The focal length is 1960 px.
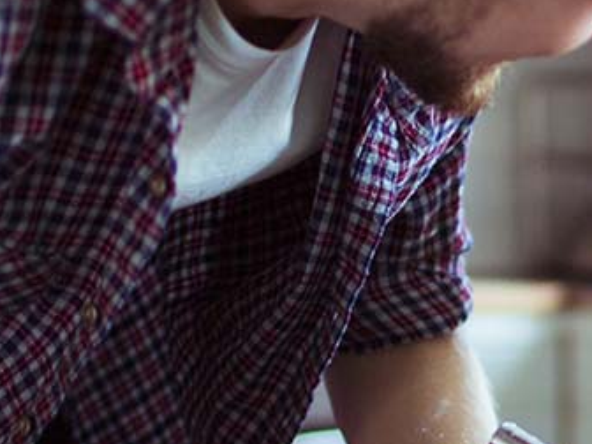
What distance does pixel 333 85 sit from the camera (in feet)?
4.12

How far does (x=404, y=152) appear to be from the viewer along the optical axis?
1.26 meters

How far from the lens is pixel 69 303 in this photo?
3.99ft

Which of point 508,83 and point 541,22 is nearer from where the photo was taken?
point 541,22

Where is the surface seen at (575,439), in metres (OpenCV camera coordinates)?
(0.50, 0.39, 3.52)

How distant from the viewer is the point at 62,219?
116 centimetres

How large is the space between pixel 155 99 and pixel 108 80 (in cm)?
3

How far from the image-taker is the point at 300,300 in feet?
4.31

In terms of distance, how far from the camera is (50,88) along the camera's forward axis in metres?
1.06

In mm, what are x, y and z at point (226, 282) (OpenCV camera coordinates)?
(-48, 42, 1388)

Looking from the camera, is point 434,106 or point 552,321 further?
point 552,321

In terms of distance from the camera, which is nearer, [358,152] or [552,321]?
[358,152]

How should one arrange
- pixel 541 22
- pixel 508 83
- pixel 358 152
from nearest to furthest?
pixel 541 22 → pixel 358 152 → pixel 508 83

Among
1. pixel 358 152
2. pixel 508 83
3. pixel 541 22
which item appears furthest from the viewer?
pixel 508 83

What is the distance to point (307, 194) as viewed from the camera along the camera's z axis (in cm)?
133

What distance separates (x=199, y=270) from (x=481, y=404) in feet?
0.71

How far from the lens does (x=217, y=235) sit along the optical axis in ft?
4.45

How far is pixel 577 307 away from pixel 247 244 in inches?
91.8

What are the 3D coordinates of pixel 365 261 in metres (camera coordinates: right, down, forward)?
(0.04, 0.03, 1.26)

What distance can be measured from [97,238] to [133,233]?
1.3 inches

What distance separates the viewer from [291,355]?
134 cm

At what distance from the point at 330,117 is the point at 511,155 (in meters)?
2.39
